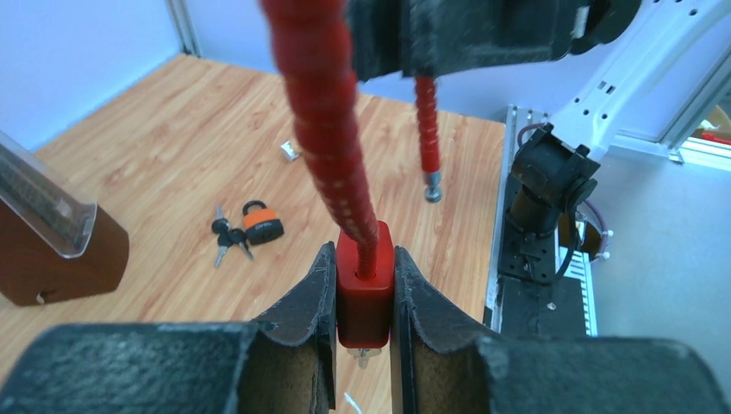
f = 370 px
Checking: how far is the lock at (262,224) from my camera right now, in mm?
Roughly 474mm.
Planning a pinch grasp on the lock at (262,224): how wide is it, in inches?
Roughly 1.7in.
